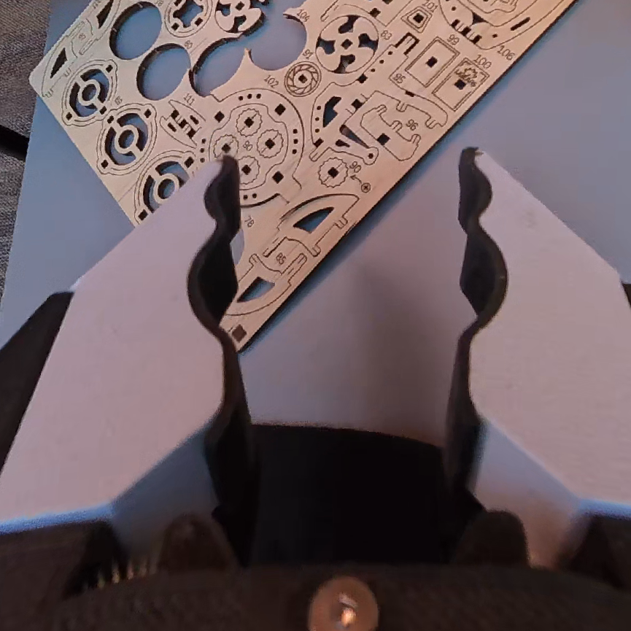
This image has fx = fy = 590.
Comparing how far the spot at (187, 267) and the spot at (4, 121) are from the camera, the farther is the spot at (4, 121).
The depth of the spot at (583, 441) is 71 millimeters.
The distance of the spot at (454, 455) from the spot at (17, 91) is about 1573 millimeters.
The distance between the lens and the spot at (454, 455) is 85 millimeters.
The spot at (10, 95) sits 1374 millimeters from the camera.
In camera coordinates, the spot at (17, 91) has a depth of 1365 millimeters.
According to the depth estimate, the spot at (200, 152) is 202 millimeters from the camera.
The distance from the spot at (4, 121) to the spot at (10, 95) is 68 millimeters.
